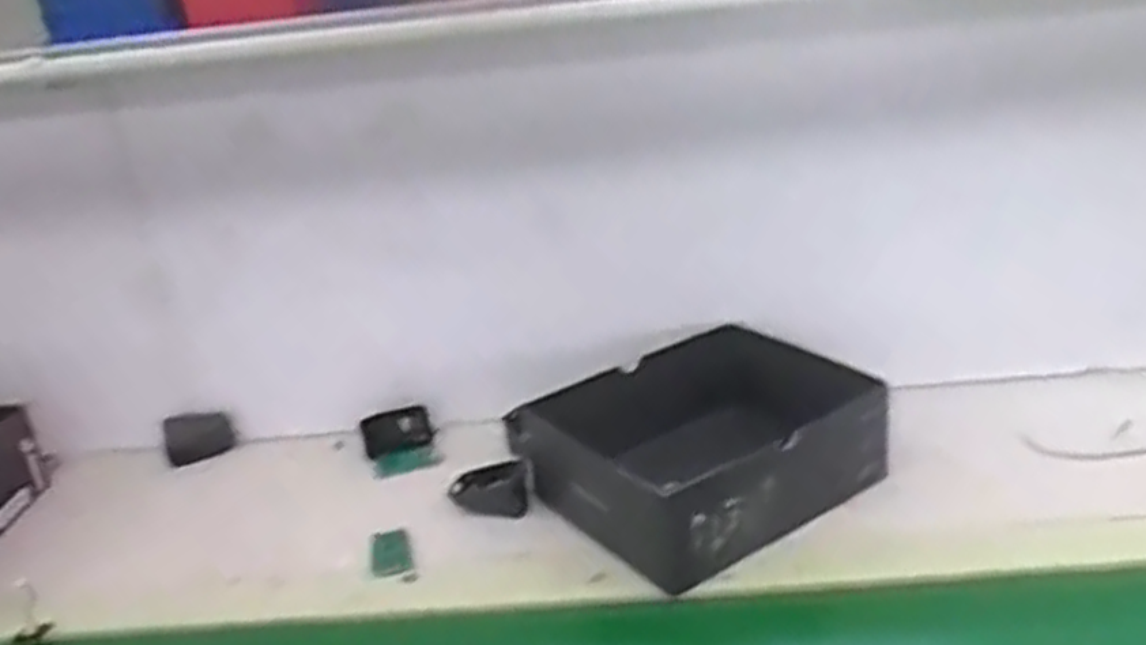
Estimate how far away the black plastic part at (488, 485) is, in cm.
84.8
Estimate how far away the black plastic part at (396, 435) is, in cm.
96.6
